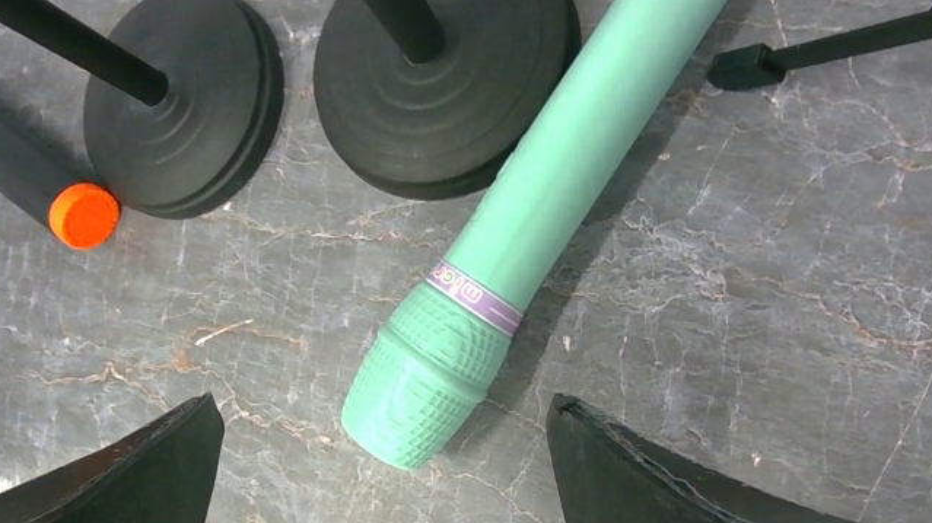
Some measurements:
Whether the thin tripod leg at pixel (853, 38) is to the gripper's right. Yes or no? yes
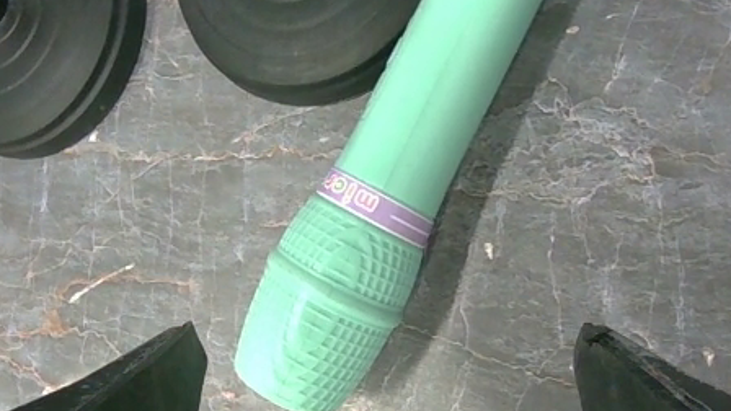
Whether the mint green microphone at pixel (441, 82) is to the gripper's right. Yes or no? yes
